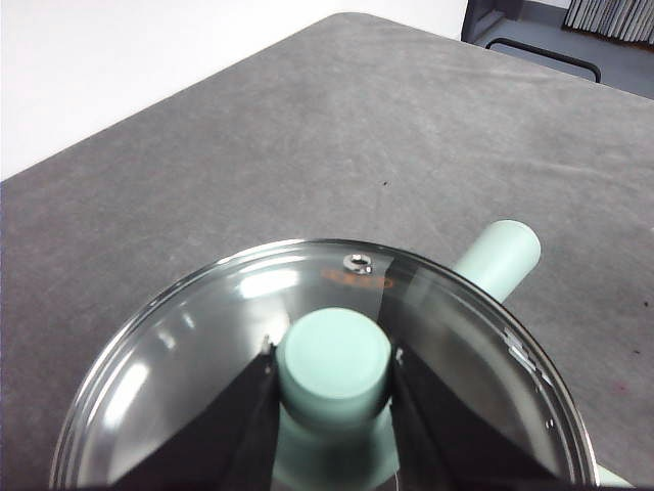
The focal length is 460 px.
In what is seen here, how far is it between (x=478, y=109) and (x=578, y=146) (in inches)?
4.78

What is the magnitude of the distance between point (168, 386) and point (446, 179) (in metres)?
0.37

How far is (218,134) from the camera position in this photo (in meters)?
0.51

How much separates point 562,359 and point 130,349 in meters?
0.29

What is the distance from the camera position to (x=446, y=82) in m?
0.62

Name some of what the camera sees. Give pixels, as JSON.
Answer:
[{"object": "glass lid", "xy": [204, 348]}]

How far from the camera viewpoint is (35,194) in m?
0.42

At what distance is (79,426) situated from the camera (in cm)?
14.3

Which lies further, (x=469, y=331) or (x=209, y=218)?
(x=209, y=218)

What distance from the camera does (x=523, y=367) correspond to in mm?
167

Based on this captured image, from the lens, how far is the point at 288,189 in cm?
44.8

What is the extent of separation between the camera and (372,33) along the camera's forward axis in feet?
2.35

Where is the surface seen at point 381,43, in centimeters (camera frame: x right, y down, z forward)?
(7.0, -30.1, 69.2)

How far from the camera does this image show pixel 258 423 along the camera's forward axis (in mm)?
94

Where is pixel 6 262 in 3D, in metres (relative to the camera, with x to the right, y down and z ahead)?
(-0.258, 0.013, 0.367)

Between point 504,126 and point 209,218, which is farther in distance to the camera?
point 504,126

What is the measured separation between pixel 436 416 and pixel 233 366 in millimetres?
123

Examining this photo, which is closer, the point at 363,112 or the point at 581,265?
the point at 581,265
